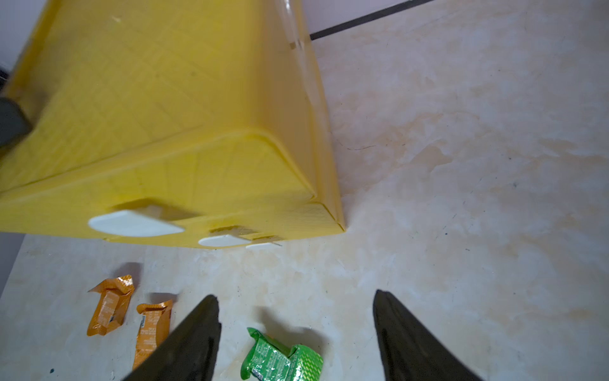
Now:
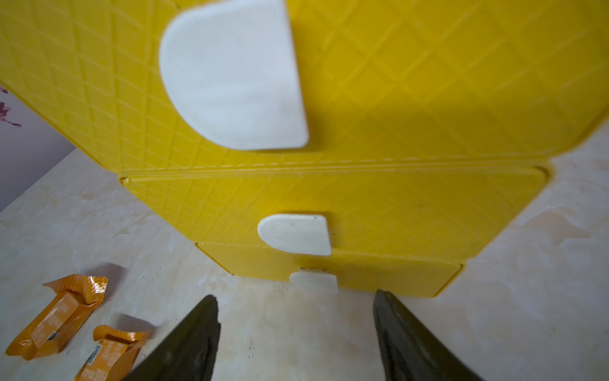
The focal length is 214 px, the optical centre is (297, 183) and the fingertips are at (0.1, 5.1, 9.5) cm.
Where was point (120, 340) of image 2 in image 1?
[155, 309]
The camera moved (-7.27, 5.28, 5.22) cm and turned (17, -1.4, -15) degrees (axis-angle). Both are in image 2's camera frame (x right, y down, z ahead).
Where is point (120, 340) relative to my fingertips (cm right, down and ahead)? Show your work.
Match in image 1: (155, 309)
Lens distortion: small, but non-square pixels can throw off triangulation
Estimated depth ≈ 19.7 cm
Right of the camera ≈ -16.3 cm
Down from the camera ≈ 13.5 cm
From the fingertips = (right, down, depth) - fingertips = (-16.3, 13.5, 19.7) - (0.1, 5.1, 9.5) = (-16.4, 8.4, 10.2) cm
Is that point where the fingertips would close? no
